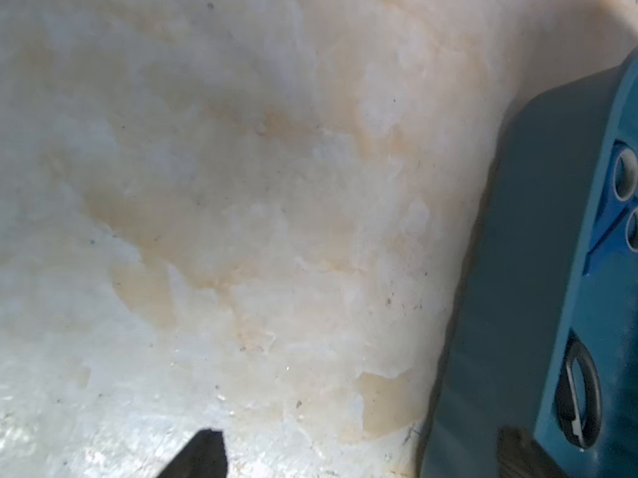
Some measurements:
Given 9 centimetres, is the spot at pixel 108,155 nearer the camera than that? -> No.
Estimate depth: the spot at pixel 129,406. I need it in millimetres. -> ~152 millimetres.
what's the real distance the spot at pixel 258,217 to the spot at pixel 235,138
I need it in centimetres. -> ~2.8 centimetres.
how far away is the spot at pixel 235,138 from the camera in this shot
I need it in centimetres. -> ~15.4 centimetres.
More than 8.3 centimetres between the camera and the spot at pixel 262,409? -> Yes.
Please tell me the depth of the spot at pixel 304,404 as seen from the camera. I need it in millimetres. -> ~175 millimetres.
